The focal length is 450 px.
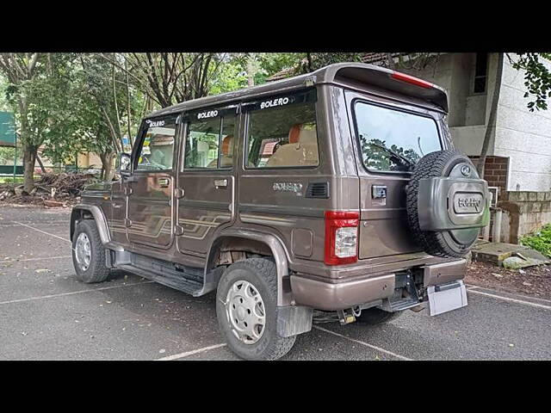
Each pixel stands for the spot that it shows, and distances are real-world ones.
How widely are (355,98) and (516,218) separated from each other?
6.49 meters

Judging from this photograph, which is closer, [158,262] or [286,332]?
[286,332]

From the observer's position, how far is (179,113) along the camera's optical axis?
455 centimetres

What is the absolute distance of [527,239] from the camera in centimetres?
865

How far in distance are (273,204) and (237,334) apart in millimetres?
1125

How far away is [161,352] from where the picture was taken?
12.3ft

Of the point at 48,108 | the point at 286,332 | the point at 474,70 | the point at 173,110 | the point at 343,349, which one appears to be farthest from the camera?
the point at 48,108

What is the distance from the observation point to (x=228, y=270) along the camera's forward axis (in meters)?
3.79

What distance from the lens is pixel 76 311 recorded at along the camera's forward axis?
4.75m

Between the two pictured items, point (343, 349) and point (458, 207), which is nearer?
point (458, 207)

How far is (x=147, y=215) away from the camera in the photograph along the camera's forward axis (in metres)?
4.83

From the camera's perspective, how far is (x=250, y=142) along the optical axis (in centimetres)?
378

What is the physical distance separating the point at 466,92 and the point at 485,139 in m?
2.33

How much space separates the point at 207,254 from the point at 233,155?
909 mm

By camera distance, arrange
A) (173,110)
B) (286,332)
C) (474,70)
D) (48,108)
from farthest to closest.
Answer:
1. (48,108)
2. (474,70)
3. (173,110)
4. (286,332)

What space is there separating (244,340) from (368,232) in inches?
52.4

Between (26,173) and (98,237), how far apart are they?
13.8 meters

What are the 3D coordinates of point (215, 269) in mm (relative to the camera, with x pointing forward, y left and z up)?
(4066, 543, -574)

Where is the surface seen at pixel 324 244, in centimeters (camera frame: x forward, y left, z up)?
(305, -33, -26)

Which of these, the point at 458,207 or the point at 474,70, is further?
the point at 474,70

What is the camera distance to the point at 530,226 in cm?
904

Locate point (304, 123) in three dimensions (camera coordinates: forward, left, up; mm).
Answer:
(3393, -218, 629)

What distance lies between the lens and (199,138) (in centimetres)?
435
